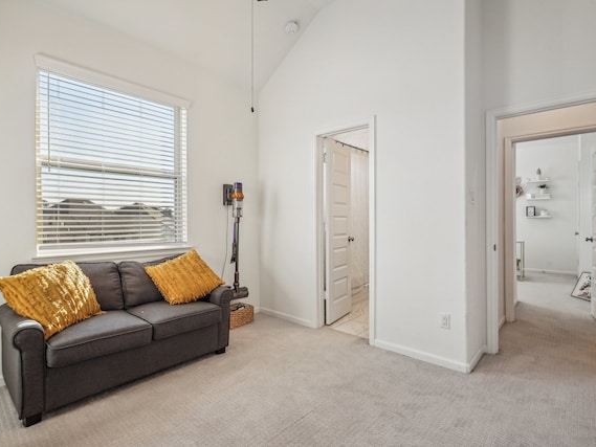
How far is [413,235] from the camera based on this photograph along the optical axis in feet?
9.32

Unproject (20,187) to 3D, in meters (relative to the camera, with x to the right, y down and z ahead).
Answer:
(-2.10, -0.27, 2.50)

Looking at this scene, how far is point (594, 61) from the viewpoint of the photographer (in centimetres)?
238

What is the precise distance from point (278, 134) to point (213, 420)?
9.97 feet

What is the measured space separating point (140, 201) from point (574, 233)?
8.35 meters

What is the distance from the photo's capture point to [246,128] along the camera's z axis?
4.09 meters

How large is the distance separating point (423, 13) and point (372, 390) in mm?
3045

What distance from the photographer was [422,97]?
2770 mm

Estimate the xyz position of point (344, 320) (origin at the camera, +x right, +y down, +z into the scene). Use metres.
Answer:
(0.55, 1.15, 3.85)

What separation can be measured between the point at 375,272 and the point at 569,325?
249 cm

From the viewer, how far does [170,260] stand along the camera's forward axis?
123 inches

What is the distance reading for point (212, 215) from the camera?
374cm

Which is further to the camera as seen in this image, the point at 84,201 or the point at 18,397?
the point at 84,201

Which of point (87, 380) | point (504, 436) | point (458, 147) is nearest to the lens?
point (504, 436)

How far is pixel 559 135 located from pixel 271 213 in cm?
326

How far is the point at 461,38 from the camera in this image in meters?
2.54

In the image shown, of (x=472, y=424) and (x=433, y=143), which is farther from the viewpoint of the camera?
(x=433, y=143)

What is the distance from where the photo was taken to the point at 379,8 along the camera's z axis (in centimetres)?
305

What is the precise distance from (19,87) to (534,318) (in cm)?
563

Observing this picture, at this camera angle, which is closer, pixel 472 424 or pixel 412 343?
pixel 472 424

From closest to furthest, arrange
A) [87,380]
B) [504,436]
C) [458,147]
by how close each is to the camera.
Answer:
[504,436], [87,380], [458,147]

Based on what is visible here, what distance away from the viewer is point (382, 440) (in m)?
1.77

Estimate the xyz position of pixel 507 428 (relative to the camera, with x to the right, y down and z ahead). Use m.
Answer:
(1.20, 1.18, 1.85)
